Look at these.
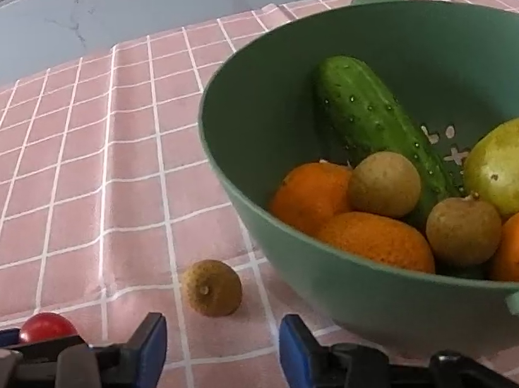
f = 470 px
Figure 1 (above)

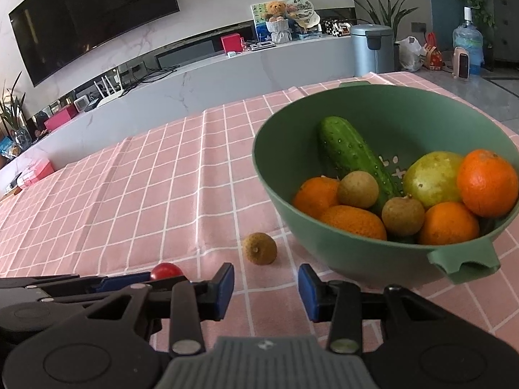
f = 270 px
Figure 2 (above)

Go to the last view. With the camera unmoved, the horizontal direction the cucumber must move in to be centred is left.
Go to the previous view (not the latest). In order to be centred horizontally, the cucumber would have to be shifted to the left.
